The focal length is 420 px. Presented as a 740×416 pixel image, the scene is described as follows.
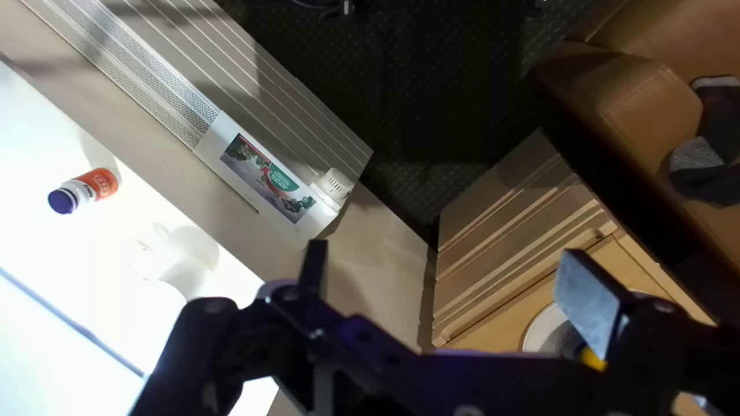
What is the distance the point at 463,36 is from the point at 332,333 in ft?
4.320

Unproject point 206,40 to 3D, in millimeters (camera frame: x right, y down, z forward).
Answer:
(-370, -384, 958)

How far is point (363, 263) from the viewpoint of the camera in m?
1.084

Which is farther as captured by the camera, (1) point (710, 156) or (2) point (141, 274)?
(2) point (141, 274)

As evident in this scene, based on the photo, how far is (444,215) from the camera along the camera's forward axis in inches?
53.52

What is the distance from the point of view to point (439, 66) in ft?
4.299

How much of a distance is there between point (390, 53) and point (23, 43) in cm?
91.1

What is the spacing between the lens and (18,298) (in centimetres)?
78.0

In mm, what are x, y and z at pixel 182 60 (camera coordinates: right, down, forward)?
(-366, -292, 832)

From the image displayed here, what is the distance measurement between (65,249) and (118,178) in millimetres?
203

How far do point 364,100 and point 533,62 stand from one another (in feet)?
1.725

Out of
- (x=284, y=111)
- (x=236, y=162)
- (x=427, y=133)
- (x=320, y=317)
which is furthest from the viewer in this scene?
(x=427, y=133)

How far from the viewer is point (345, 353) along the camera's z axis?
0.087 meters

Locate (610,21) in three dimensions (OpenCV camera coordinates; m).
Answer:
(0.461, -0.362, 0.812)

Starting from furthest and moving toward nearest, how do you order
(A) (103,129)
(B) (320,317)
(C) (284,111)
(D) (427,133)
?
(D) (427,133)
(C) (284,111)
(A) (103,129)
(B) (320,317)

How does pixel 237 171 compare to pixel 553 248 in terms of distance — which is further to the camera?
pixel 237 171

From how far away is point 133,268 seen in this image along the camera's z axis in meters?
0.748

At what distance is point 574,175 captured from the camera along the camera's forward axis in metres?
0.838

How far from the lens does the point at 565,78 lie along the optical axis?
2.646ft

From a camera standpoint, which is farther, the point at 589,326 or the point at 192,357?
the point at 589,326

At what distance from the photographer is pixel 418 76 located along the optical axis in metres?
1.336

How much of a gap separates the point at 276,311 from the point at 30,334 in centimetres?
96.7

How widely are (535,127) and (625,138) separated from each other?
70.4 centimetres
